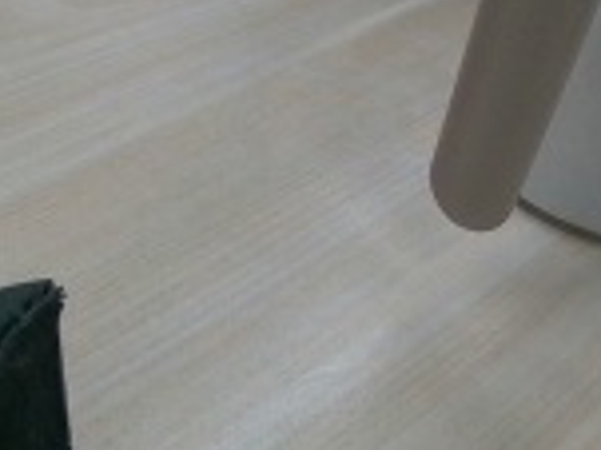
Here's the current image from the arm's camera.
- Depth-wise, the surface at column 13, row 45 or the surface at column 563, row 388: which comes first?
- The surface at column 563, row 388
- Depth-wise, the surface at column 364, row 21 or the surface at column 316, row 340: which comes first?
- The surface at column 316, row 340
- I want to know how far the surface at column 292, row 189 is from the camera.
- 19.4 centimetres
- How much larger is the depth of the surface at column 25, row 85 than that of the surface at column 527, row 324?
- 3.9 centimetres
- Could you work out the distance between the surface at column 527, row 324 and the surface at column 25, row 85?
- 13.0 centimetres
